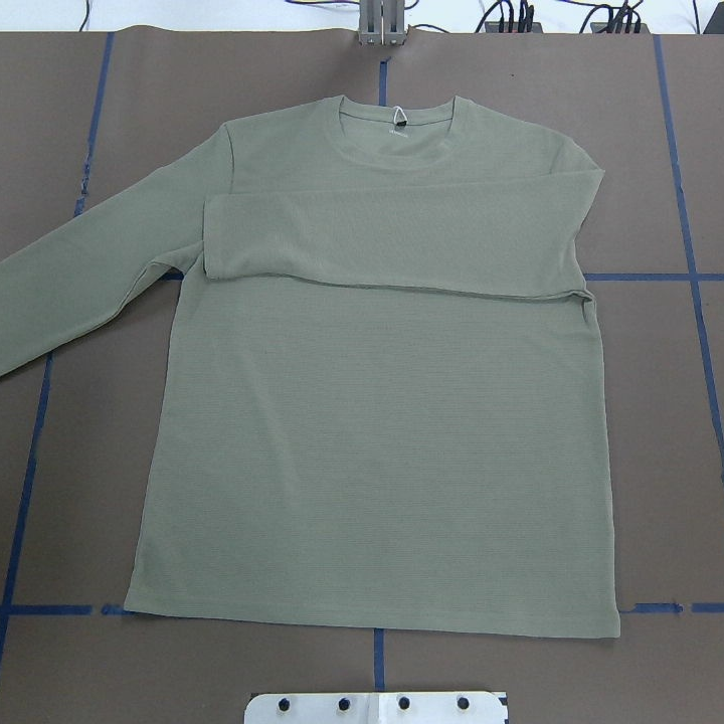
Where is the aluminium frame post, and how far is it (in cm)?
(381, 23), 98.9 cm
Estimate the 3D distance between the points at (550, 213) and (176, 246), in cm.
48.9
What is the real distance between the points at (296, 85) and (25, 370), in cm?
53.3
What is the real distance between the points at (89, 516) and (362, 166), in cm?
55.5
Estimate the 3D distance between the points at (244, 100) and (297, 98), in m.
0.07
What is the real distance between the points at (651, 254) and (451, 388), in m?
0.32
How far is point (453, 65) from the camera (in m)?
1.02
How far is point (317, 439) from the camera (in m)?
0.82
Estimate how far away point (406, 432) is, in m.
0.83
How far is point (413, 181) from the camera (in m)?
0.94
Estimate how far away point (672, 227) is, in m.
0.93
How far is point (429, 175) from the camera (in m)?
0.95
